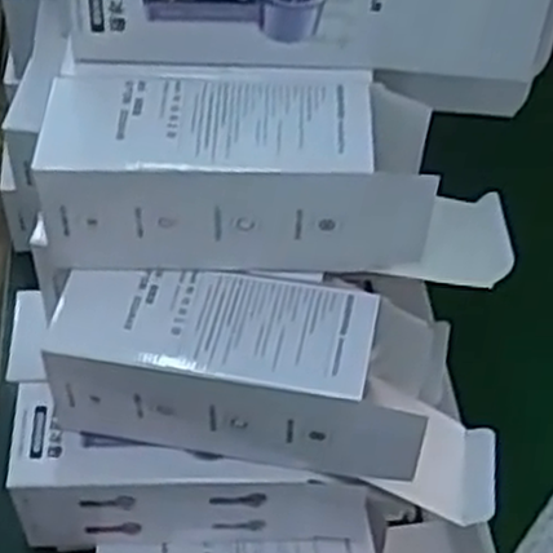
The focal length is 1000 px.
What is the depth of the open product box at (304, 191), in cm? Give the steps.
Endpoints: (34, 173), (499, 197)
Actual span: about 24.0 cm
Apparent span = sqrt((499 - 34)^2 + (197 - 173)^2) = 466 px
Distance = focal length * actual span / apparent span = 1000 * 24.0 / 466 = 51.5 cm
